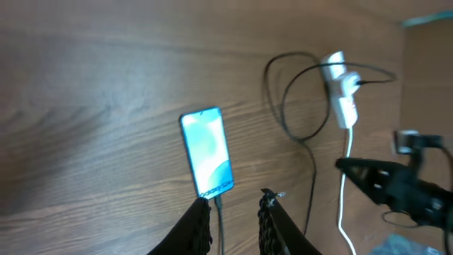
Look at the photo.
Approach-axis distance from fingertips to the phone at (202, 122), please. (Unit: cm) Roughly is fine.
28 cm along the approach axis.

what sideways move puts the gripper in line with the phone (cm)? Roughly is fine.
Close to 4 cm to the left.

